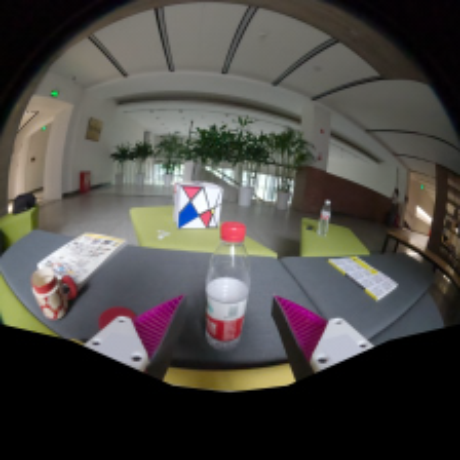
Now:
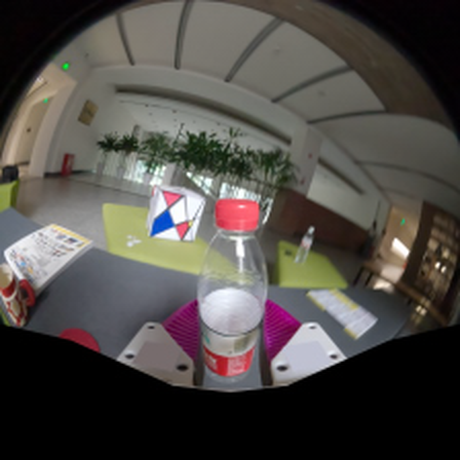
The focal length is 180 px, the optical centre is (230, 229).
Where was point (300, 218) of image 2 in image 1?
[324, 194]
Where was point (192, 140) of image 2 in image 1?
[204, 135]
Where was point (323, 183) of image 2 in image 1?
[341, 157]
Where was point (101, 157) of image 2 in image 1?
[118, 167]
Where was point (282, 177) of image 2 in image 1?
[298, 156]
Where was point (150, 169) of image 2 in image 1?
[169, 170]
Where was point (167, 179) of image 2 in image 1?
[187, 176]
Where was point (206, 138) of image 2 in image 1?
[217, 131]
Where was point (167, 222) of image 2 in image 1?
[191, 214]
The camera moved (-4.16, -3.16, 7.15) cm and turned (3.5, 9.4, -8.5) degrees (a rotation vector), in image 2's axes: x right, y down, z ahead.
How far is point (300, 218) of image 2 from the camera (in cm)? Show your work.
Match in image 1: (324, 194)
Lens distortion: too large to triangulate
Estimated depth ≈ 467.4 cm
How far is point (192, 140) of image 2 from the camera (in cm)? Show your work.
Match in image 1: (204, 135)
Lens distortion: too large to triangulate
Estimated depth ≈ 315.9 cm
